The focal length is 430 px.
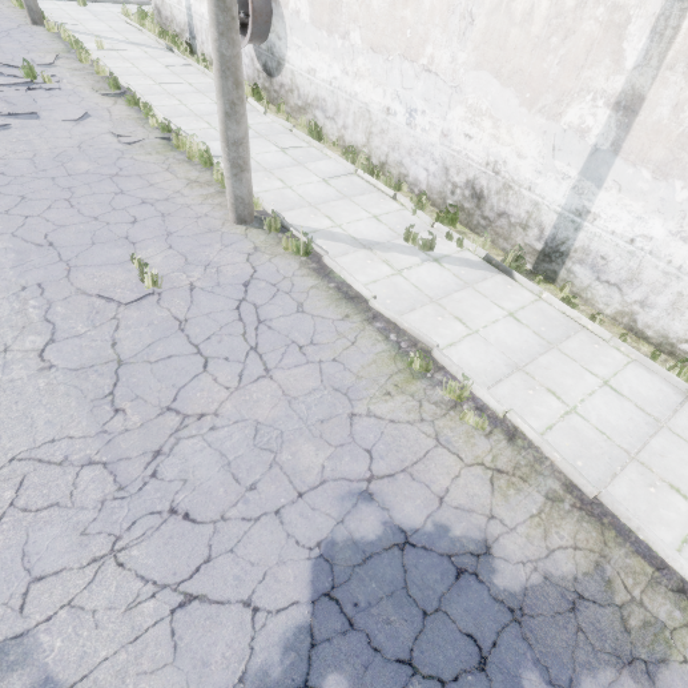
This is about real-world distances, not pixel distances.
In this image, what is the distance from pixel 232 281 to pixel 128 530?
440cm

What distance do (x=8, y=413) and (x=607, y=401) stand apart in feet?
26.5

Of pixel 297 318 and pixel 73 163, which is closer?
pixel 297 318

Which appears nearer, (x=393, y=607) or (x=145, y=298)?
(x=393, y=607)

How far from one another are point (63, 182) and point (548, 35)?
9649 mm

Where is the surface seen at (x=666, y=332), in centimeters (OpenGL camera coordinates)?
(568, 20, -710)

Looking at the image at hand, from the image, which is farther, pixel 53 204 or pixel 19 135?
pixel 19 135

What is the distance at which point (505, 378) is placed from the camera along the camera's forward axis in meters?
6.44

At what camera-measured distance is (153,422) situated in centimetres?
536

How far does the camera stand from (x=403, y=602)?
4.00 m

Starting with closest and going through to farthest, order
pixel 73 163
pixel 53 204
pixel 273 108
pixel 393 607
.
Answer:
pixel 393 607, pixel 53 204, pixel 73 163, pixel 273 108

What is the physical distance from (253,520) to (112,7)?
2778cm

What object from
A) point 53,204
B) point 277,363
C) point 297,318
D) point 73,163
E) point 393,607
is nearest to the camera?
point 393,607

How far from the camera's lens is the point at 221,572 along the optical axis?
4118mm

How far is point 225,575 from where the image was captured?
4101mm

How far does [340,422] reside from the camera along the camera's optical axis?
5.57 metres

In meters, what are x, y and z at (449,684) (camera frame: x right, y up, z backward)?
(0.94, -3.05, -3.52)

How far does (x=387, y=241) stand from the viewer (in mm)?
9135

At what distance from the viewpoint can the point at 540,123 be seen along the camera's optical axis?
7.82 m

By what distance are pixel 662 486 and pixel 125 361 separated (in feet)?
24.3

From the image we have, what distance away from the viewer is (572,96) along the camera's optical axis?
724 cm

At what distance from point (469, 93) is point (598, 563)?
343 inches

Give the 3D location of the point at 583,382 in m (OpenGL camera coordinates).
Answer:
(3.86, -0.63, -6.52)
